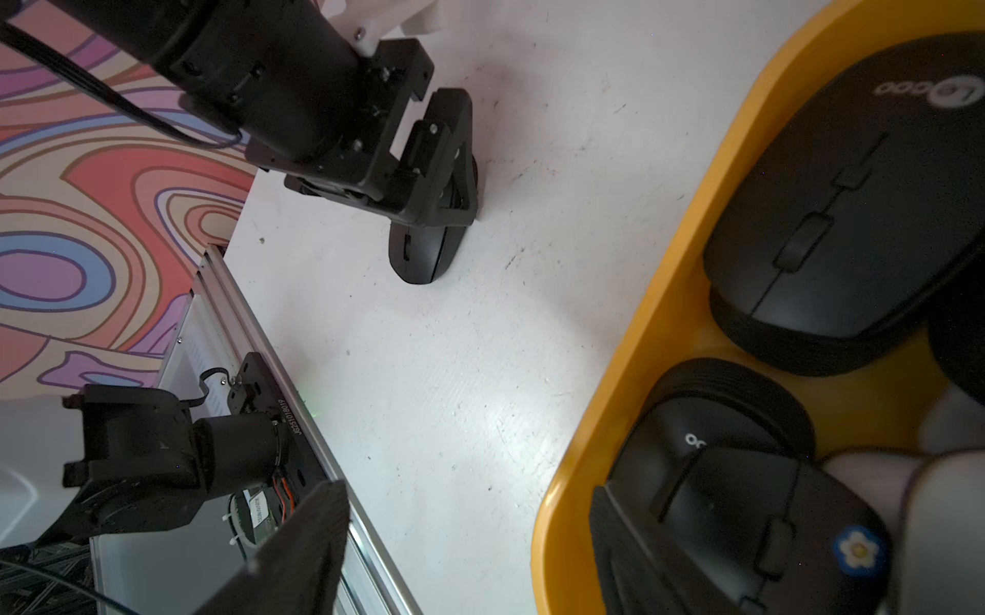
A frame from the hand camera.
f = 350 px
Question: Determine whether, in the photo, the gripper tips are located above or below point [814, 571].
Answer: above

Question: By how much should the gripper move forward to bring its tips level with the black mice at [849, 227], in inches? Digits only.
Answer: 1.5

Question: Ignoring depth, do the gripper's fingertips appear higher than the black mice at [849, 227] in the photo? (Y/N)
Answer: N

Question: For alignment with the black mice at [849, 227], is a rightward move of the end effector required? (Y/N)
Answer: Y

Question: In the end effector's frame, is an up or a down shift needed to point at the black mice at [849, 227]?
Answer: up

